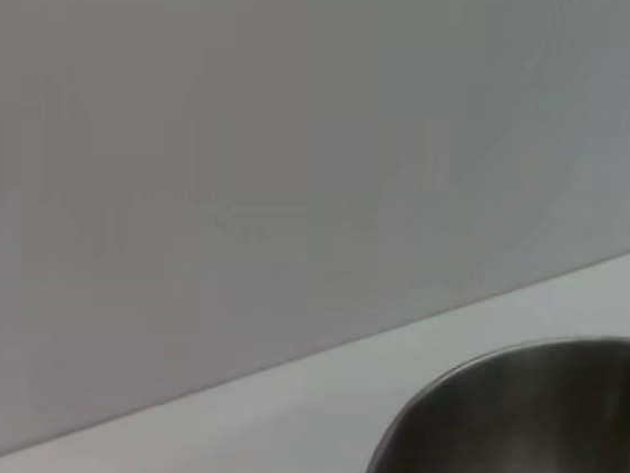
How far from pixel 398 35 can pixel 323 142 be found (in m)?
0.06

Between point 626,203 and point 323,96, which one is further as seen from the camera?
point 626,203

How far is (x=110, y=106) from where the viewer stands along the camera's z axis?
29.5 centimetres

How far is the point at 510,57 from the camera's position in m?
0.38

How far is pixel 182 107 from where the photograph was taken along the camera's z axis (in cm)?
30.8

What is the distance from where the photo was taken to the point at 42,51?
0.28 metres

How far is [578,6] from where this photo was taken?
15.12 inches

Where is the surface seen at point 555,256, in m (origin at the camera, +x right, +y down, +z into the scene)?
(0.165, 0.013, 0.472)

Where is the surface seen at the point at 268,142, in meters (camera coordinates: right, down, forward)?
(-0.023, -0.047, 0.338)

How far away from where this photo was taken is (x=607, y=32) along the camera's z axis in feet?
1.30

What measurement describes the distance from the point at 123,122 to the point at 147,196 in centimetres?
4.1

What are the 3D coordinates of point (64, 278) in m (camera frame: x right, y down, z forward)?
(-0.123, 0.021, 0.332)

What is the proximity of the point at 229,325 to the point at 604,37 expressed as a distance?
0.889 ft

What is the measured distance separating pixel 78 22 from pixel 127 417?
0.736 feet

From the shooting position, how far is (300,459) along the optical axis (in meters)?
0.36

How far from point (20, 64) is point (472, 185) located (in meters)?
0.25

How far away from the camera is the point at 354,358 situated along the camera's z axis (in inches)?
16.80

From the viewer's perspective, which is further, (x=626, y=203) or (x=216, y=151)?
(x=626, y=203)

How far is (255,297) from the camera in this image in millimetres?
386

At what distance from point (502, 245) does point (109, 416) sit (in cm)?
26.5
